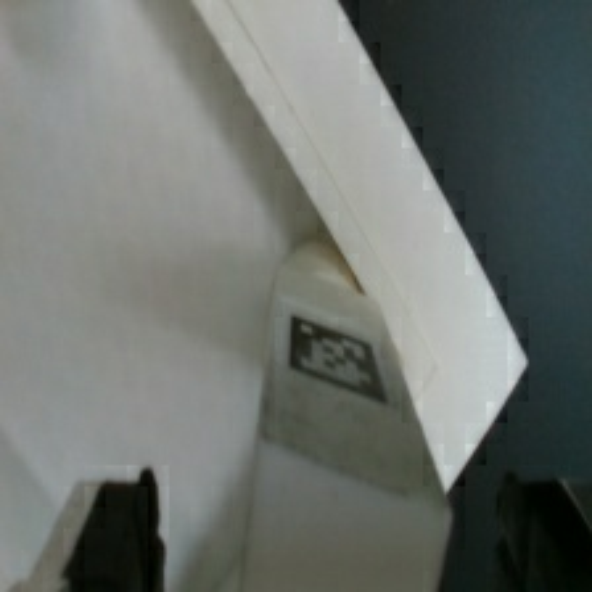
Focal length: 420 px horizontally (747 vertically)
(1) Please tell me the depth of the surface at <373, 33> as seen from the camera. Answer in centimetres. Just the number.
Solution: 14.1
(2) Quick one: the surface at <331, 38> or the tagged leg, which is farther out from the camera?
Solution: surface at <331, 38>
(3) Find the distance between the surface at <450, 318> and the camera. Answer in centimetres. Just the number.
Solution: 12.5
